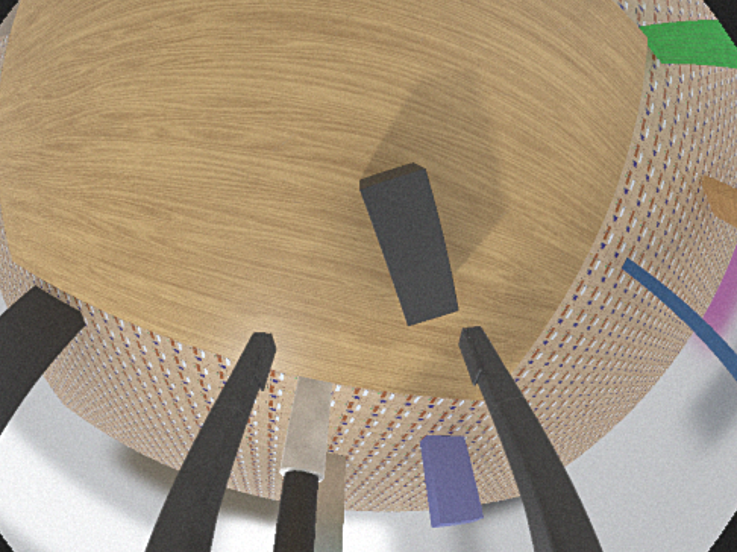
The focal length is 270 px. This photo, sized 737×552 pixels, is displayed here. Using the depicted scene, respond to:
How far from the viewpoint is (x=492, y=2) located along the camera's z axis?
0.405 feet

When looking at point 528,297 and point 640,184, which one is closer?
point 528,297

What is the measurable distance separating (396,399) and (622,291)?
169.8 centimetres

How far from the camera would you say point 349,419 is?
1.71 m

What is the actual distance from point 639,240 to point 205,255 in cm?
204.0

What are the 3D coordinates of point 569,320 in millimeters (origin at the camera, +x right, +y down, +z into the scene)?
(1237, 270, 1360)

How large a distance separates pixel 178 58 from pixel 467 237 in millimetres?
295

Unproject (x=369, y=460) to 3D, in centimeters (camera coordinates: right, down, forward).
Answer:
(1.7, 165.1, 208.1)

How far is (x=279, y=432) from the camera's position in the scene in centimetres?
183.1

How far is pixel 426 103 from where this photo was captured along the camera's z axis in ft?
0.56

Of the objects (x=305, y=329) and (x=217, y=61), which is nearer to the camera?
(x=217, y=61)

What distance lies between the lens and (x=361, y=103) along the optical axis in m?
0.17

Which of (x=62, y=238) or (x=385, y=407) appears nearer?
(x=62, y=238)

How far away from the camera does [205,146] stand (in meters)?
0.18

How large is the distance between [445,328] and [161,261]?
0.30 meters

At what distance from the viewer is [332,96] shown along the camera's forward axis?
168 mm

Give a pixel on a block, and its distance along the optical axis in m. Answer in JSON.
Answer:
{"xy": [411, 241], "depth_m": 0.179}

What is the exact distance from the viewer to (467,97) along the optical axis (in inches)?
6.61
